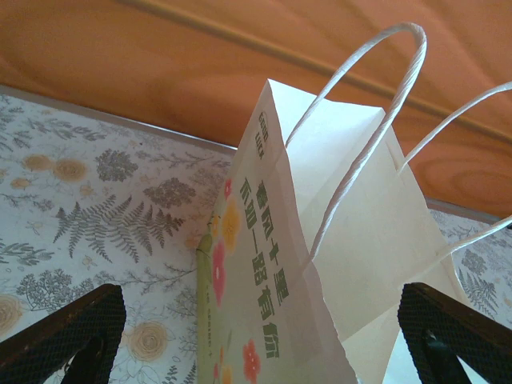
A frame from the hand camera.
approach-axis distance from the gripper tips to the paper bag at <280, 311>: 2.2 in
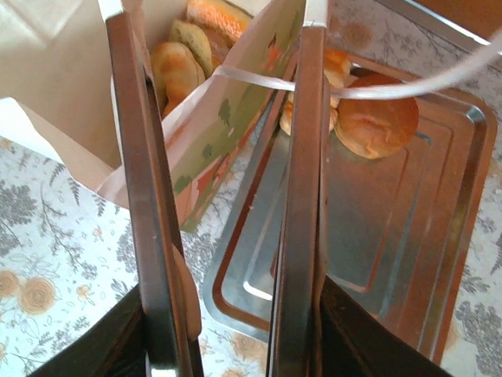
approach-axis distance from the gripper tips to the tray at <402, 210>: 10.0 in
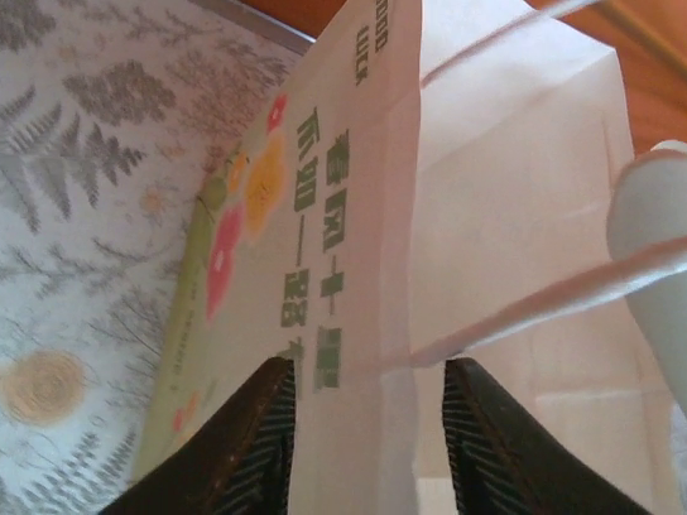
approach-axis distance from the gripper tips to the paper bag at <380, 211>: 1.8 in
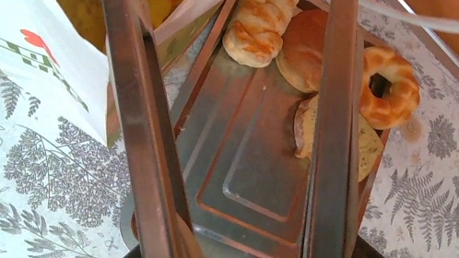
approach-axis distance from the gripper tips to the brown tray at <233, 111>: 11.3 in
